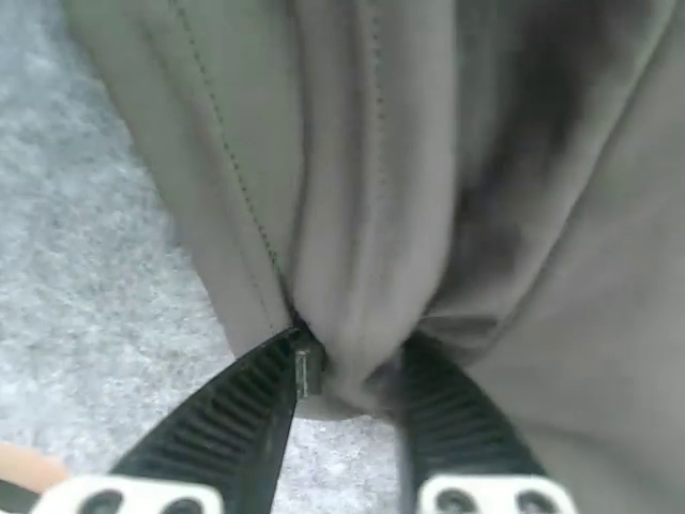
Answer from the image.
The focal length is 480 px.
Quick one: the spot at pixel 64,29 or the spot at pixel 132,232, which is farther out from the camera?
The spot at pixel 132,232 is further away.
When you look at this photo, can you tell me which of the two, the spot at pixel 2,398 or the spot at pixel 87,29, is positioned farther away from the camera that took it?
Probably the spot at pixel 2,398.
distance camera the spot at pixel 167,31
0.090 m from the camera.
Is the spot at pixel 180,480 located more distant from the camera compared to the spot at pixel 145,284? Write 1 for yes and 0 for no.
0
